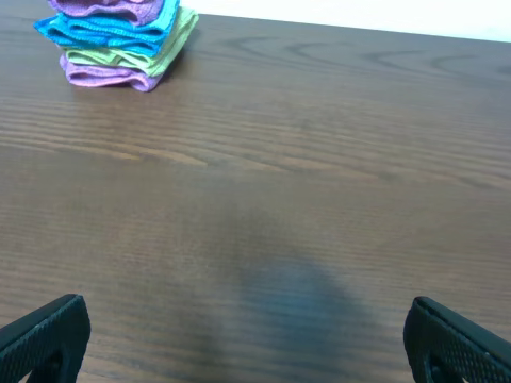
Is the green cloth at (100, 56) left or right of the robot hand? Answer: Should be left.
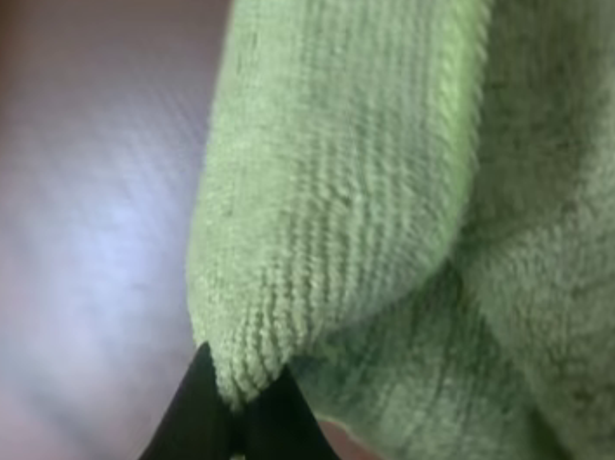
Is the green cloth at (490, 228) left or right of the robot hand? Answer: Should be right.
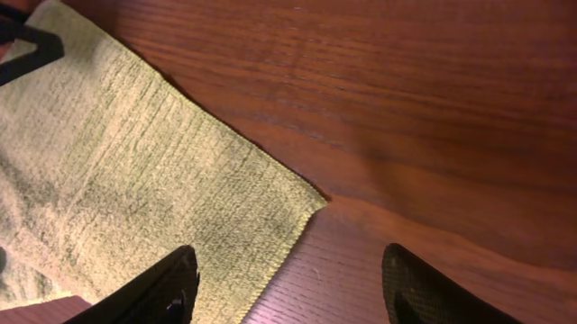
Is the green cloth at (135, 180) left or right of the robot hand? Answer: Should be left.
